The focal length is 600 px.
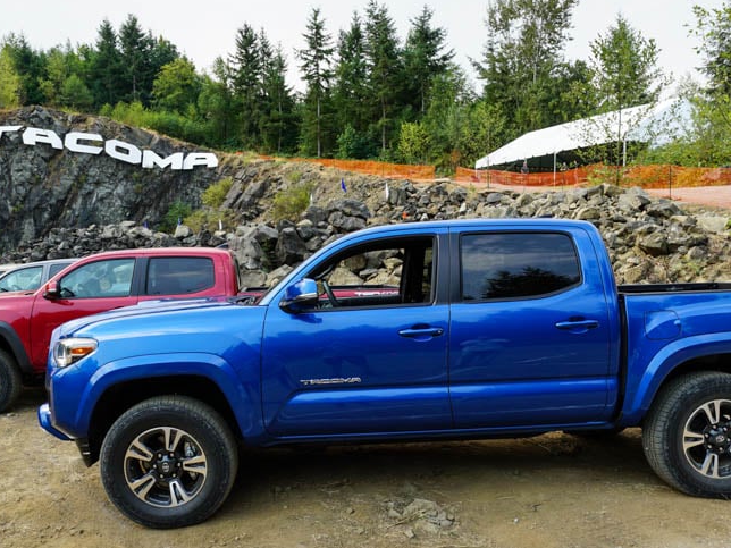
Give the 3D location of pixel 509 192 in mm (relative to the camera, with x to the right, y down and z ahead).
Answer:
(5299, -3018, 22130)

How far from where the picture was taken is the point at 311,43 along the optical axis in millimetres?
54479

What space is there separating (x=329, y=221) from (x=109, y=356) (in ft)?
48.5

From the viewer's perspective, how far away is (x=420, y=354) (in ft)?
12.9

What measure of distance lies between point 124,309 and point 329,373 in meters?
1.85

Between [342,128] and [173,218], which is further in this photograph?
[342,128]

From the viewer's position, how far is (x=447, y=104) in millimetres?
47380

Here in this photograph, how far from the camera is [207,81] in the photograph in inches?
2796

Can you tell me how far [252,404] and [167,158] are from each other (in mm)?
41721

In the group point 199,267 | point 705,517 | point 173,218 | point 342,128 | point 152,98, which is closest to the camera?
point 705,517

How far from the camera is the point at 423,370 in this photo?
12.9ft

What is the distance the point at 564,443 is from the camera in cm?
532

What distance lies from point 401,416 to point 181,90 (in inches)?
2751

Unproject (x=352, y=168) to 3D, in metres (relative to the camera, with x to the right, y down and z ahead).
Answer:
(-0.75, -6.08, 34.54)

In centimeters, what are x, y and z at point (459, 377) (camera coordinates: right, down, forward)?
(62, 68, 397)

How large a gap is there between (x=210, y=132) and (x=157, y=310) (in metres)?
56.4

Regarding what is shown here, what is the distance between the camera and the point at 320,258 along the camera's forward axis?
420 cm

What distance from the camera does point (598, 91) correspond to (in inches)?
820

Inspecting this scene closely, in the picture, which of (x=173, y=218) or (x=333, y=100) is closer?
(x=173, y=218)

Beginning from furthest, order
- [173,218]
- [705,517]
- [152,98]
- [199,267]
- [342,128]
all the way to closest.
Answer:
1. [152,98]
2. [342,128]
3. [173,218]
4. [199,267]
5. [705,517]

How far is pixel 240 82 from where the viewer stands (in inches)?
2224

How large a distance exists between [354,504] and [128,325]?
1.99m

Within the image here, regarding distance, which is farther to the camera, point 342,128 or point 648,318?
point 342,128
